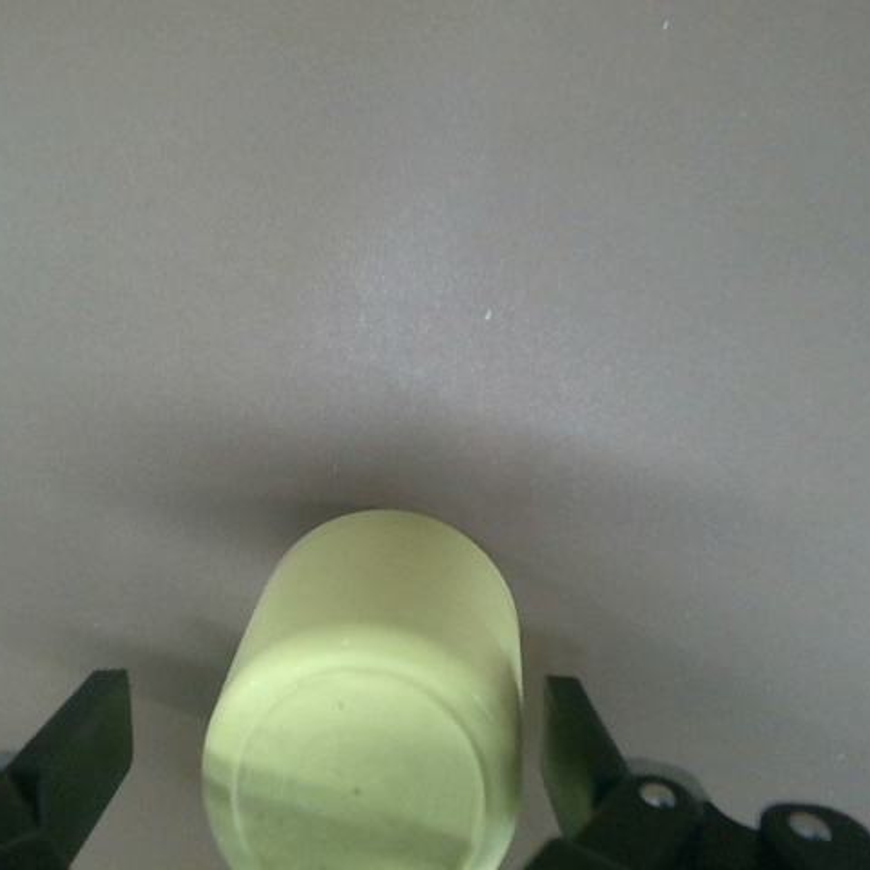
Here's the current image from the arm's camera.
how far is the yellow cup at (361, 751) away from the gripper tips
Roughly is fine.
It's 5 centimeters.
